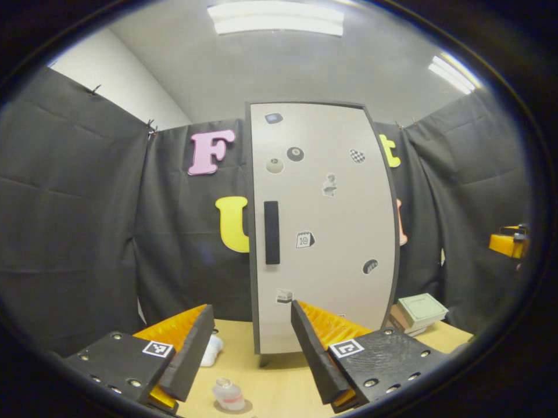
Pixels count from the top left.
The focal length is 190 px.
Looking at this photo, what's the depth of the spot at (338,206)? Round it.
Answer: approx. 47 centimetres
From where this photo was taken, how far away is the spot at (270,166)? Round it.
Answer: approx. 50 centimetres
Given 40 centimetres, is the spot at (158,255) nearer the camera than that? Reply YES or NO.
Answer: NO
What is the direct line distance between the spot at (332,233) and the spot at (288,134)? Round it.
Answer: approx. 35 centimetres
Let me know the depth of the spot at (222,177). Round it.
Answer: approx. 106 centimetres
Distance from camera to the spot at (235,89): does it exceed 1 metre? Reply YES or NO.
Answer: YES
